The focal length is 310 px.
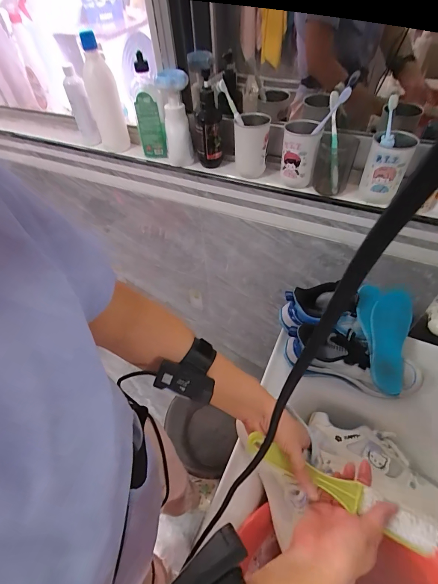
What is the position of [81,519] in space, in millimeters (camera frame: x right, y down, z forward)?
(-111, 184, 248)

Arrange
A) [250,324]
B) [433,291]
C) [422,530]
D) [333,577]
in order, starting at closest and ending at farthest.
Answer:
[333,577]
[422,530]
[433,291]
[250,324]

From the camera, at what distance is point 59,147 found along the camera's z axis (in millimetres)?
944

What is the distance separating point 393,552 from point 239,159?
31.46 inches

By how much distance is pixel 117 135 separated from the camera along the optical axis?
0.82m

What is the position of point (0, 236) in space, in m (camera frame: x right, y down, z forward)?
(-0.143, -0.036, 0.201)

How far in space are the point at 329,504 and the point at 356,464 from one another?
0.203 ft

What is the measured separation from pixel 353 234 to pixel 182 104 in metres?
0.49

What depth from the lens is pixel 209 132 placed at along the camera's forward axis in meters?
0.69

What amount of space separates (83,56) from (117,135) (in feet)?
0.57

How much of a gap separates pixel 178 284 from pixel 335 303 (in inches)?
44.10

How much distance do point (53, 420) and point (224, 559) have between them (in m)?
0.19

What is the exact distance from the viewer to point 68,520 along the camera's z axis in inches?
9.28

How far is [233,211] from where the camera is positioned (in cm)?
80.3

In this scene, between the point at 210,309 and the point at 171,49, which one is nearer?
the point at 171,49

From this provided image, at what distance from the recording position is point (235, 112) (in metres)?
0.64

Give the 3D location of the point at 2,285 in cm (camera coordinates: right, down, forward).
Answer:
(-14.1, -0.4, 20.1)

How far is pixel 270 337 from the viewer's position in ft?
3.89

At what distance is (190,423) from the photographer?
1.35 meters

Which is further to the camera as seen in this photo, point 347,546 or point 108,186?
point 108,186

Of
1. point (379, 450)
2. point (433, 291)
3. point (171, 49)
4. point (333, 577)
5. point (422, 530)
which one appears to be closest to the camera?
point (333, 577)

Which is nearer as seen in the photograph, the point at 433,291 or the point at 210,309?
the point at 433,291

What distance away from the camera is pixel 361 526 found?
317mm
